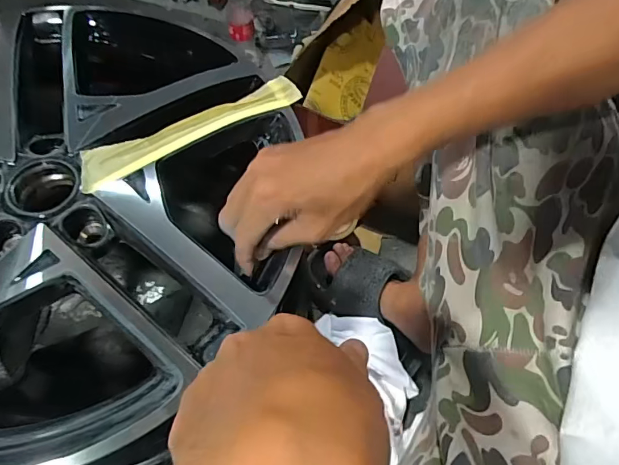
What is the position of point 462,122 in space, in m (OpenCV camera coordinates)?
(0.105, -0.075, 0.304)

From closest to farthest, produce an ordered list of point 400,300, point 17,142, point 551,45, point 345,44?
point 551,45 < point 17,142 < point 400,300 < point 345,44

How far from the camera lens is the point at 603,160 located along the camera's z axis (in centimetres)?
37.4

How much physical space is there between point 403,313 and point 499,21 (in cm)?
39.8

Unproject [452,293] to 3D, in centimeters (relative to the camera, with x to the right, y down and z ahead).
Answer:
(12.4, 5.3, 38.6)

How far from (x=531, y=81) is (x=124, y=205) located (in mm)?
334

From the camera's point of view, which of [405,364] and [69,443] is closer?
[69,443]

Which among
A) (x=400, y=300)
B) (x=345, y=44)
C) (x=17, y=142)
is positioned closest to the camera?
(x=17, y=142)

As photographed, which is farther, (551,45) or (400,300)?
(400,300)

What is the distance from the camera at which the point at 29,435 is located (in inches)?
12.33

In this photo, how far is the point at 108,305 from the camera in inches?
13.10

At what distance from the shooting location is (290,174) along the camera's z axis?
31.3 centimetres

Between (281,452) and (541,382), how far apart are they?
295 millimetres

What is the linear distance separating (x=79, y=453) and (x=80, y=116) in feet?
1.020

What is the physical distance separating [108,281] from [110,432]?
4.34 inches

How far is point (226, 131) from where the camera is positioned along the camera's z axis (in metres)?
0.438

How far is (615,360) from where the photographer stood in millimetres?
279

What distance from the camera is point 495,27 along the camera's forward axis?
37.1cm

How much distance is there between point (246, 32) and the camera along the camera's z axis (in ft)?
2.950

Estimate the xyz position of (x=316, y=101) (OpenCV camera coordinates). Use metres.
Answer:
(0.013, -0.238, 0.806)

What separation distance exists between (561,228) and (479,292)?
8.3 centimetres

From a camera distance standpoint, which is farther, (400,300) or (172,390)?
(400,300)

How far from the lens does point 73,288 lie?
1.192 ft
